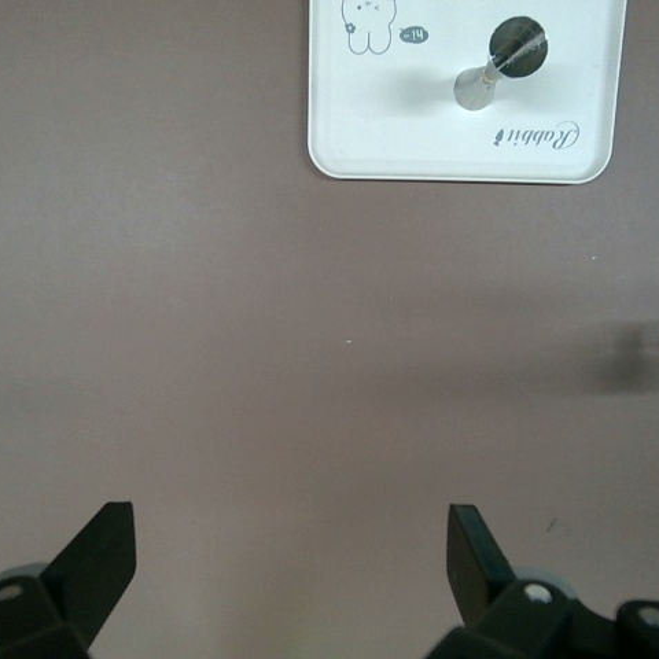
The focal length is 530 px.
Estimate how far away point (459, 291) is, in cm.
56.7
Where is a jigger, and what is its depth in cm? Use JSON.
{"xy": [519, 47], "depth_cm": 41.5}
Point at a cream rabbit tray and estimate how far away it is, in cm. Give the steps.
Location: (389, 58)
Opposite edges: (310, 87), (617, 92)
Size in pixels = √((617 − 310)² + (92 − 87)²) = 307 px
True size ≈ 30.9 cm
Distance = focal length × true size ÷ size in pixels = 530 × 30.9 ÷ 307 = 53.3 cm
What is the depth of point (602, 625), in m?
0.102
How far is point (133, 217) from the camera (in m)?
0.548
